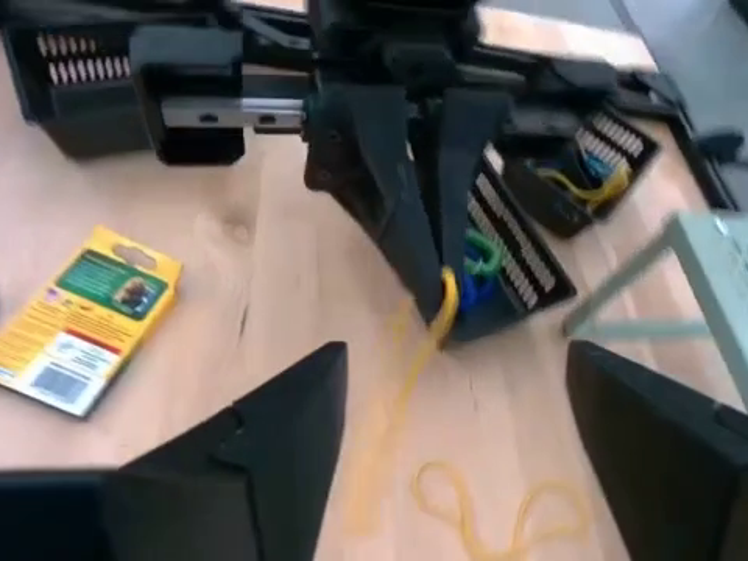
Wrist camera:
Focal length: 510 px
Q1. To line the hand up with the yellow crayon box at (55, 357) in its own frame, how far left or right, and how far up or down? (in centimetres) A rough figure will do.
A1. 23 cm to the left; 10 cm down

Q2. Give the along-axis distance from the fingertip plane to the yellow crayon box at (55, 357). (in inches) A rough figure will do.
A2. 7 in

